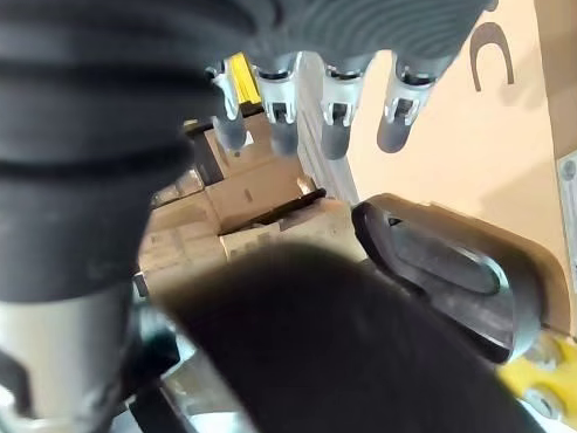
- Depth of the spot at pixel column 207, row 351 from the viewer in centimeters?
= 12.4
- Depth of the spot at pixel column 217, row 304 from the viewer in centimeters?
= 14.2
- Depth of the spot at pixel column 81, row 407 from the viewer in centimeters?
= 8.0
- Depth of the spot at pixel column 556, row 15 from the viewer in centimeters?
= 25.6
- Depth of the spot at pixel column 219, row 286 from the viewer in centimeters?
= 14.9
